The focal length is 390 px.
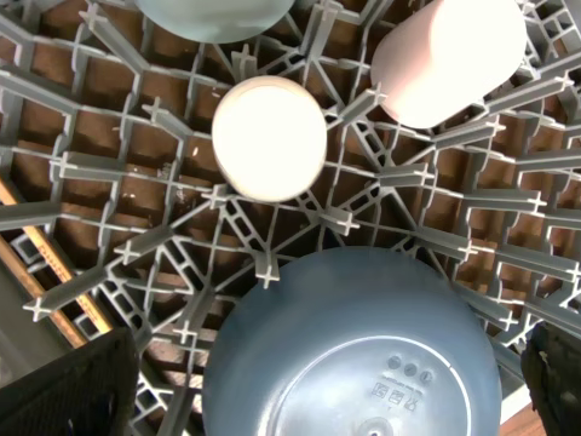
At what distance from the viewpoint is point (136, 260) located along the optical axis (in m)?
0.295

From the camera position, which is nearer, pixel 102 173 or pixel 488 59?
pixel 488 59

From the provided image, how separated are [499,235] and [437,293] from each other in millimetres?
123

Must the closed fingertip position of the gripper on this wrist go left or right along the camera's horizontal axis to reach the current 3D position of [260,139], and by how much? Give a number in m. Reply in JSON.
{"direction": "left", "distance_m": 0.022}

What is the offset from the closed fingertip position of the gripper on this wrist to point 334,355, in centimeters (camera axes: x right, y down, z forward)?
(1.6, 3.9, 11.4)

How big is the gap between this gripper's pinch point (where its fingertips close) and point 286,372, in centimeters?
12.4

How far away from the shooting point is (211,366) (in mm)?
242

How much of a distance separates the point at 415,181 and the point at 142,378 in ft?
0.790

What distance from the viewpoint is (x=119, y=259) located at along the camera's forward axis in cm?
28.3

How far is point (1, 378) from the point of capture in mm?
247

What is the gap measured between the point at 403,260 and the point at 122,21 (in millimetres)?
254

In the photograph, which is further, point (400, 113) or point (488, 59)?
point (400, 113)

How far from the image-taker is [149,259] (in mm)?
297

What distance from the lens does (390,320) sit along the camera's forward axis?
0.212 metres

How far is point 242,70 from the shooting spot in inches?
9.19

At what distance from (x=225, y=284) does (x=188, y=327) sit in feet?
0.156

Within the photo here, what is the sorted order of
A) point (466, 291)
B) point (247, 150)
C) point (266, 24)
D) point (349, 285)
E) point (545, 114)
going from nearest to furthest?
point (247, 150) → point (349, 285) → point (266, 24) → point (466, 291) → point (545, 114)

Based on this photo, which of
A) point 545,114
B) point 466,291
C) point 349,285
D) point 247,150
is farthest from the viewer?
point 545,114

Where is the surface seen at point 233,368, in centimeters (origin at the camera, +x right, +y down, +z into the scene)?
(-3.2, 8.4, 22.3)

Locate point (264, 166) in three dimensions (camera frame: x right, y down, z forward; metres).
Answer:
(-0.012, -0.025, 0.196)

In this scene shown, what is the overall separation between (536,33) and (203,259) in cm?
31.5

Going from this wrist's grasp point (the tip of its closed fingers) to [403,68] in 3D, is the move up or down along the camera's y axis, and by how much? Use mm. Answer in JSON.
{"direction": "up", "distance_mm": 124}

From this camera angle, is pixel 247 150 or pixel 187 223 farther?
pixel 187 223

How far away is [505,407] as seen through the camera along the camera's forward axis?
0.302 meters

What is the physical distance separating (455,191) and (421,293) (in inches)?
4.94

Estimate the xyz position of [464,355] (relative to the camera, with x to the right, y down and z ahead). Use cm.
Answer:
(10.0, 7.9, 21.8)

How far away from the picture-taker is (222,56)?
0.284 m
